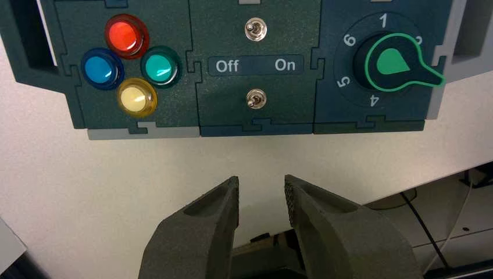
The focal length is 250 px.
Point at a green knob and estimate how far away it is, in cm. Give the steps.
Position in the image: (395, 64)
Opposite edges: (395, 33), (401, 89)
Span in pixels = sqrt((401 - 395)^2 + (89 - 33)^2) = 56 px
Actual span: about 4.1 cm
Depth = focal length * actual span / span in pixels = 250 * 4.1 / 56 = 18.3 cm
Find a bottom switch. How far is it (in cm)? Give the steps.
Position in the image: (255, 98)
Opposite edges: (246, 99), (266, 99)
Span in pixels = 266 - 246 = 20 px
Actual span: about 1.6 cm
Depth = focal length * actual span / span in pixels = 250 * 1.6 / 20 = 20.0 cm
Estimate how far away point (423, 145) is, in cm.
32.1
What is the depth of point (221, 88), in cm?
20.7
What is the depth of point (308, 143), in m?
0.319
